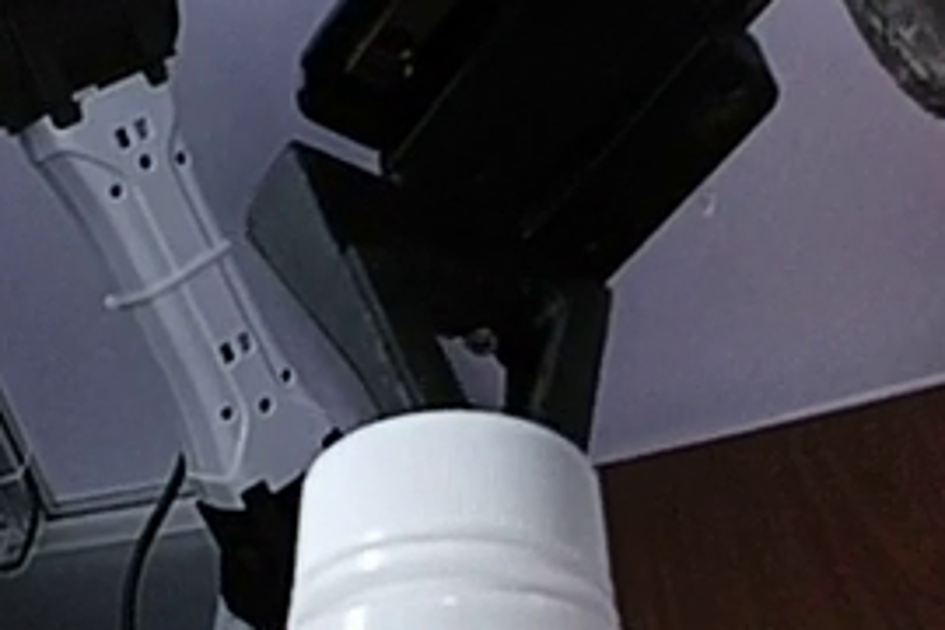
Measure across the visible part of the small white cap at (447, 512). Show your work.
True size: about 2.5 cm
Opposite edges: (303, 516), (601, 509)
Size in the image = sqrt((601 - 303)^2 + (516 - 509)^2) = 298 px
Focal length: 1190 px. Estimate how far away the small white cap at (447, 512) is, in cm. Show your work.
Depth = focal length * true size / size in the image = 1190 * 2.5 / 298 = 10.0 cm
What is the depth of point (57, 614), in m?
0.714
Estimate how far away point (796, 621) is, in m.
0.577
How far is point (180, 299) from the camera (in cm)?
50.4
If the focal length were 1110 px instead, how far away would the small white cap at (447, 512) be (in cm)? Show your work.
Depth = focal length * true size / size in the image = 1110 * 2.5 / 298 = 9.3 cm
